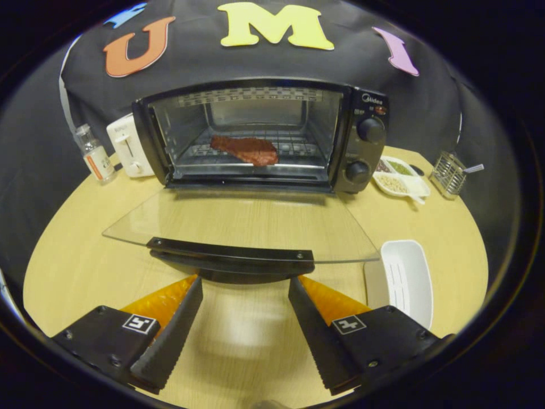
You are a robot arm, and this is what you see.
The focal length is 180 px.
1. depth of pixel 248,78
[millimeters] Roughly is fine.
163 mm.
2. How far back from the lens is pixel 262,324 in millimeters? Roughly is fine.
142 mm.
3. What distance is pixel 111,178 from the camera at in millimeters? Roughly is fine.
330 mm.
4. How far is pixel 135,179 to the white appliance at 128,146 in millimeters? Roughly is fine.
112 mm.
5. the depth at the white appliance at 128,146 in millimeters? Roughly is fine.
259 mm.
